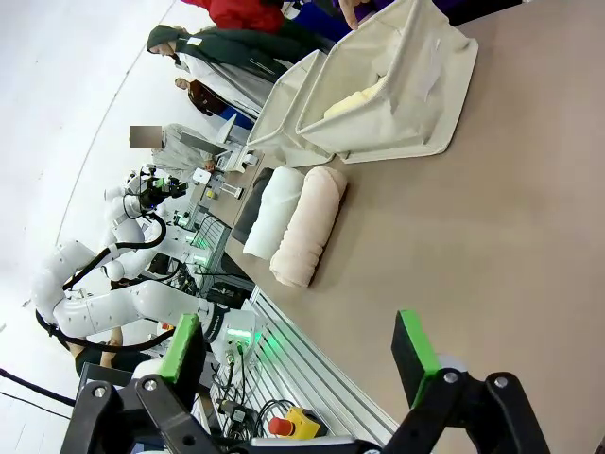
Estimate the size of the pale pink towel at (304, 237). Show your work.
True size ≈ 21.5 cm
Edges: (285, 284), (333, 169)
Size in the image = √((333 - 285)² + (284 - 169)²) = 125 px
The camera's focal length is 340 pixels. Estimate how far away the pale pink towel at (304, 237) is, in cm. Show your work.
Distance = focal length × true size / size in the image = 340 × 21.5 / 125 = 58.5 cm
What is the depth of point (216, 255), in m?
2.191
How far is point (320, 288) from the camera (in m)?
0.563
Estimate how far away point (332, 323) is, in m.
0.499
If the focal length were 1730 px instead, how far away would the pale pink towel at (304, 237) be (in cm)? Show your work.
Distance = focal length × true size / size in the image = 1730 × 21.5 / 125 = 297.6 cm
